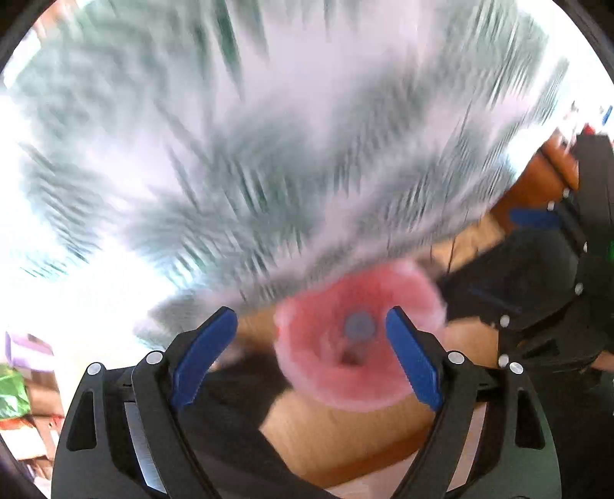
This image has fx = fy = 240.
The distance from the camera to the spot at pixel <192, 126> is 3.4 inches.
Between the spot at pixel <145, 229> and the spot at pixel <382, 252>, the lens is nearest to the spot at pixel <145, 229>.
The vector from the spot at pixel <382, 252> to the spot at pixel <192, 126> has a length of 13.1 inches.
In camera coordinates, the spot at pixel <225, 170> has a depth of 4.7 inches.
